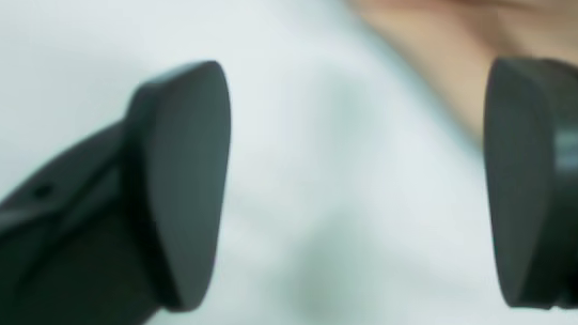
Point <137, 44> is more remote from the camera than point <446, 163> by 5cm.
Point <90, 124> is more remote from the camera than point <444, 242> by 7cm.
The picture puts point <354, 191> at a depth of 21cm.
